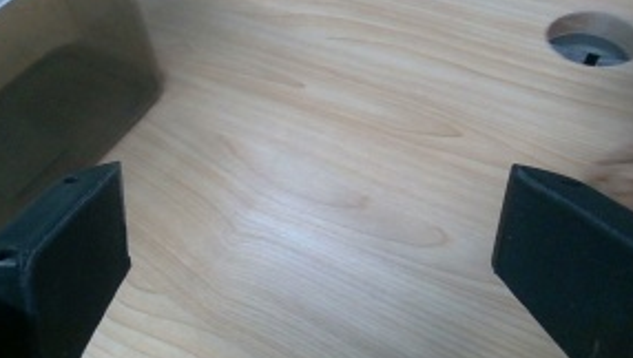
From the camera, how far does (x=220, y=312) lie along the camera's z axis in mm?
223

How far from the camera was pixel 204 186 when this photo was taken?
10.44 inches

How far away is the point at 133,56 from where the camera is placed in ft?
0.89

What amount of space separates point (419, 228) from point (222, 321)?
104 mm

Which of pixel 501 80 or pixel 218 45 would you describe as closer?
pixel 501 80

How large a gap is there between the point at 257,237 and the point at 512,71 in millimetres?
178

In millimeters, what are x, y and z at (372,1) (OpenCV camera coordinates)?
(39, -127, 346)

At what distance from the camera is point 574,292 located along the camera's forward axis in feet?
0.27

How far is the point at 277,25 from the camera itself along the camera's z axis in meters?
0.34

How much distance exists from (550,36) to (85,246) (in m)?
0.32

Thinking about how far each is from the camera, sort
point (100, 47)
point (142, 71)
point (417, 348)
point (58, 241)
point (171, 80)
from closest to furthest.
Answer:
point (58, 241)
point (417, 348)
point (100, 47)
point (142, 71)
point (171, 80)

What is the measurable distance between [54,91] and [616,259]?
0.792 feet

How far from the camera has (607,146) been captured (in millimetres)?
258

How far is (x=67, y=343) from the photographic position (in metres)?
0.07

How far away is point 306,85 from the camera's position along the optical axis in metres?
0.30

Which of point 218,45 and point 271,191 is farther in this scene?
point 218,45

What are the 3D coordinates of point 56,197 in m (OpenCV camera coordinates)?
(-0.044, 0.003, 0.078)

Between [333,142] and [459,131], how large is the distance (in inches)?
2.69

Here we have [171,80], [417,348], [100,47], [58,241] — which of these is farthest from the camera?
[171,80]

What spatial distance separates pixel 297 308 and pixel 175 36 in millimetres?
228

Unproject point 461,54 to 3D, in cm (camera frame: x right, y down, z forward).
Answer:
(8.8, -7.7, 30.6)

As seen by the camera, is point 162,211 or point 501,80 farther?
point 501,80

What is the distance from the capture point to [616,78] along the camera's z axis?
28.4cm
